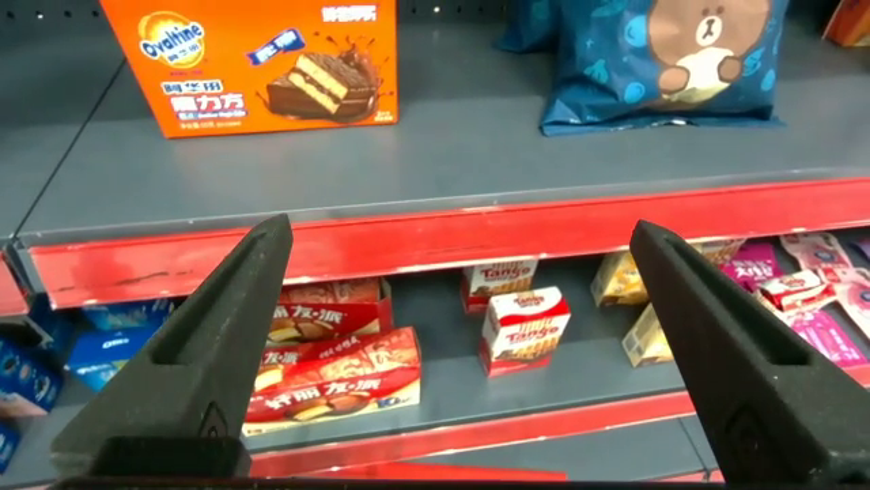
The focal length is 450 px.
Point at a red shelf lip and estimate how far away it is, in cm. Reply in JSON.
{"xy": [110, 271], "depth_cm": 27.9}
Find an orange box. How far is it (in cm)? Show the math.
Position in the image: (269, 66)
Edges: (132, 68), (396, 68)
Span in the image = 396 − 132 = 264 px
Real span ≈ 18.3 cm
Distance from the camera = focal length × real span / span in the image = 450 × 18.3 / 264 = 31.2 cm
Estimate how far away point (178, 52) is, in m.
0.299
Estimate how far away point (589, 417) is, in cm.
65.3
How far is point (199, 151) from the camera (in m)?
0.338
